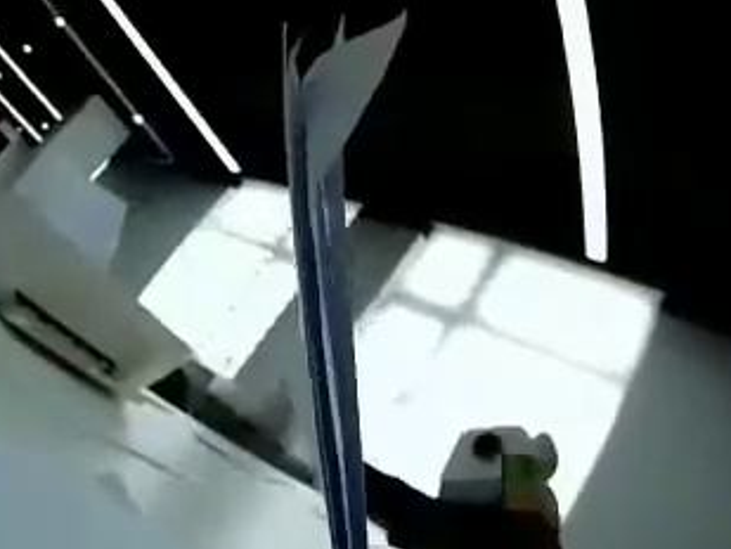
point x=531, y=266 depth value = 3.17 m
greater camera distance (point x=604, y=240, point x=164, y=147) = Point x=164, y=147
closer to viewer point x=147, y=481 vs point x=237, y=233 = Point x=147, y=481
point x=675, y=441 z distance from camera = 2.11 m
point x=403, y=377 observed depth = 2.93 m
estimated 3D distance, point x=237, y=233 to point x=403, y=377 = 2.33 m
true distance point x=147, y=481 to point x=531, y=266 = 3.05 m
